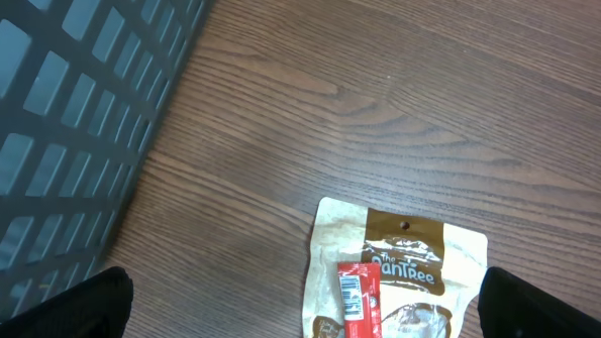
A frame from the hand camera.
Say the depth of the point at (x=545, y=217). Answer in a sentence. The camera is 302 millimetres from the point at (x=545, y=217).
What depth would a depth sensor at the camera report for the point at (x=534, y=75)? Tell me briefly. Depth: 319 millimetres.
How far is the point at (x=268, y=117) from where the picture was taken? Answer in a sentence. I'd estimate 305 millimetres.
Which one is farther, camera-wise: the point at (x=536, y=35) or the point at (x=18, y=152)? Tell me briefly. Looks like the point at (x=536, y=35).
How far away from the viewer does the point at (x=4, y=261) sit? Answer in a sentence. The depth is 154 millimetres.
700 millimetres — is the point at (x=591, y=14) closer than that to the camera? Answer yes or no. Yes.
